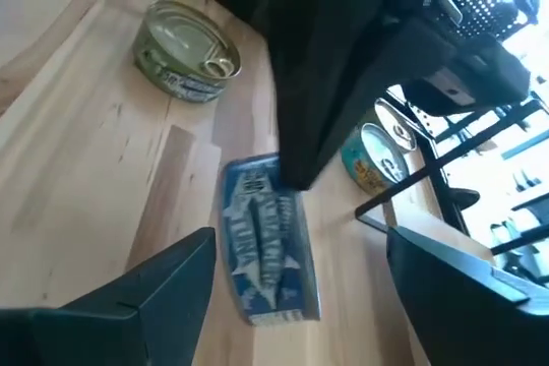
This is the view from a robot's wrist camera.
How far should the end effector advance along its axis to be level with the green-labelled tin seen at column 188, row 60? Reply in plain English.
=> About 18.0 cm along the axis.
Is the green-labelled tin seen at column 188, row 60 left or right of the robot hand? Reply in plain English.
=> left
To point my fingers straight at the green-labelled tin seen at column 188, row 60, up or down in my image? Reply in plain English.
=> Up in the wrist-cam view.
